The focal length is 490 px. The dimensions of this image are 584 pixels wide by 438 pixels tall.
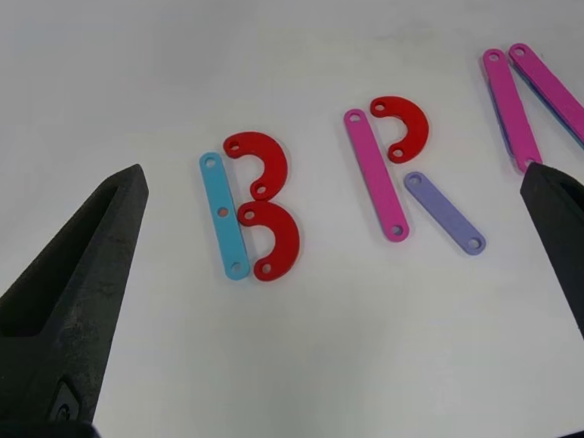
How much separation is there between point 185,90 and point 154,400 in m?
0.286

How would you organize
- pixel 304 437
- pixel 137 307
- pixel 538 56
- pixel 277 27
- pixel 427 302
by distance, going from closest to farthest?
pixel 304 437 < pixel 427 302 < pixel 137 307 < pixel 538 56 < pixel 277 27

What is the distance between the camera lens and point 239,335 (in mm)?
385

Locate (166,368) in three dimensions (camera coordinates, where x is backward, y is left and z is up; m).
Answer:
(-0.382, 0.097, -0.116)

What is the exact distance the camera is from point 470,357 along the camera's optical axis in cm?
36.0

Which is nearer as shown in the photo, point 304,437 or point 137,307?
point 304,437

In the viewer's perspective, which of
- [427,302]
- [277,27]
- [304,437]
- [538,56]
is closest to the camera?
[304,437]

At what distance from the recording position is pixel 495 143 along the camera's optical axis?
0.421m

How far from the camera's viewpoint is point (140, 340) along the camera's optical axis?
0.393m

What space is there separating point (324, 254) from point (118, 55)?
0.312 metres

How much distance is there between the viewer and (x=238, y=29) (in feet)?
1.663

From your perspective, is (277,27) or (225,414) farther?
(277,27)

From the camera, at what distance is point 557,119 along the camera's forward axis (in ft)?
1.387

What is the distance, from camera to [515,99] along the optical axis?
16.71 inches

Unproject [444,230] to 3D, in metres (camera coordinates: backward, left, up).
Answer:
(-0.398, -0.125, -0.009)

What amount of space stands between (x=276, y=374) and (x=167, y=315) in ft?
0.331

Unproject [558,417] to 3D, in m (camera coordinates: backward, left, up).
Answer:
(-0.338, -0.186, -0.138)

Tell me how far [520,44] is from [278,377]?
368 mm

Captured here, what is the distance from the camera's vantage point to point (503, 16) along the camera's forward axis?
18.62 inches

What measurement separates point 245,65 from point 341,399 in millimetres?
324

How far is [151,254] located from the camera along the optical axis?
1.377 ft

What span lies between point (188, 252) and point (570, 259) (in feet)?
1.138
